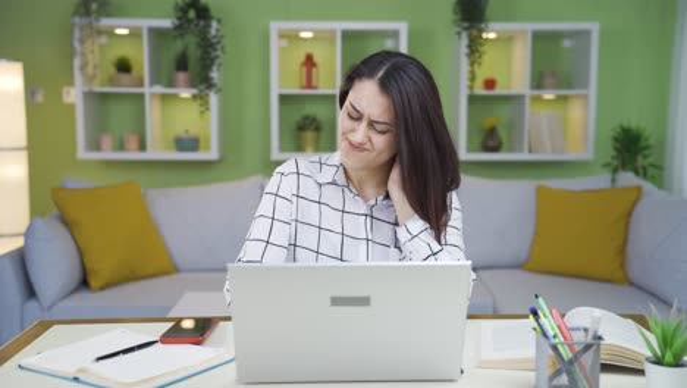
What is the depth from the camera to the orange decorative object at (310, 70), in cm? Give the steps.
Edge pixels: (309, 52), (309, 89)
Real size across the view ≈ 21.3 cm
Size in pixels = 89 - 52 = 37 px
Focal length ≈ 730 px
Depth = focal length * real size / size in pixels = 730 * 21.3 / 37 = 420.2 cm
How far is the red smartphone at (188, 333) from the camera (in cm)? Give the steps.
Edge pixels: (158, 340), (218, 321)
Real size across the view ≈ 12.2 cm
Size in pixels = sqrt((218 - 158)^2 + (340 - 321)^2) = 63 px
Depth = focal length * real size / size in pixels = 730 * 12.2 / 63 = 141.4 cm
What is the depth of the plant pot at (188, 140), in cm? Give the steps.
Edge pixels: (174, 140), (199, 140)
Real size across the view ≈ 14.6 cm
Size in pixels = 199 - 174 = 25 px
Depth = focal length * real size / size in pixels = 730 * 14.6 / 25 = 426.3 cm
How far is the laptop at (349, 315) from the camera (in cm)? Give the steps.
Edge pixels: (233, 324), (466, 321)
Real size across the view ≈ 34.6 cm
Size in pixels = sqrt((466 - 233)^2 + (324 - 321)^2) = 233 px
Depth = focal length * real size / size in pixels = 730 * 34.6 / 233 = 108.4 cm
